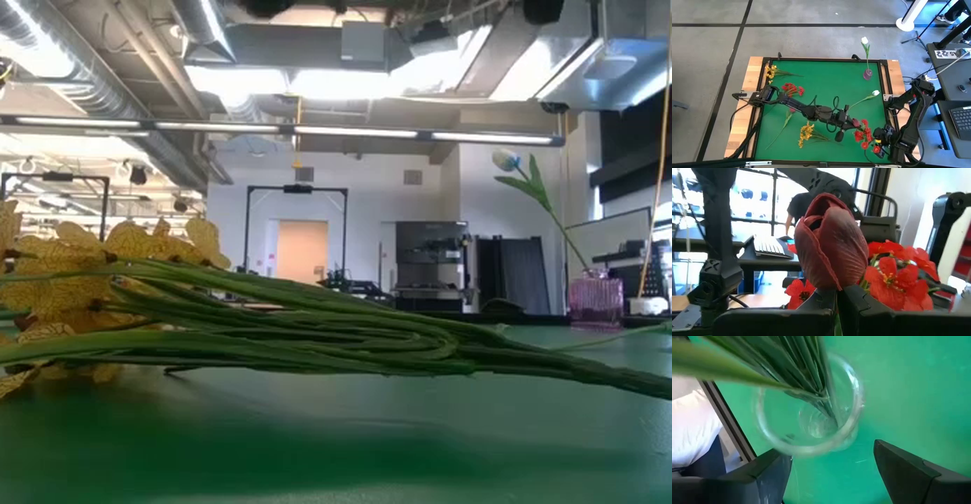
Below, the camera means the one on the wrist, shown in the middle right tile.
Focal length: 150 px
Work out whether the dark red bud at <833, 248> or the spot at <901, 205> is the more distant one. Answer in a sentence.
Of the dark red bud at <833, 248> and the spot at <901, 205>, the one farther from the camera is the spot at <901, 205>.

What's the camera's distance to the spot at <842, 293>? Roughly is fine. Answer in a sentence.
Along the camera's viewing axis, the spot at <842, 293> is 8 centimetres out.

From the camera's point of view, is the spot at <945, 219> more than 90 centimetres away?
No

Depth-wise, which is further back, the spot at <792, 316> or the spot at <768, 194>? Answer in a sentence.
Ranking the spot at <792, 316> and the spot at <768, 194> by depth, the farther comes out as the spot at <768, 194>.

